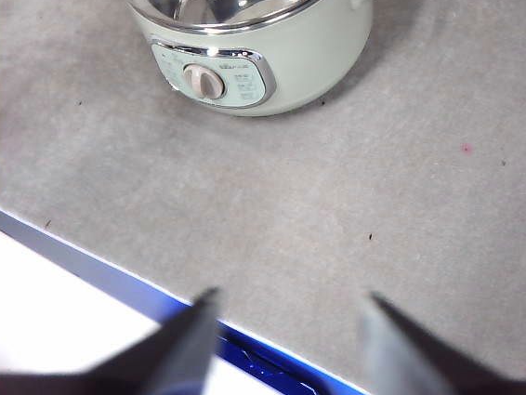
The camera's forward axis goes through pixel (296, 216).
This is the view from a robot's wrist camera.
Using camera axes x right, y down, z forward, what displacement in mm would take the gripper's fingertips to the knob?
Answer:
(-83, -149, 261)
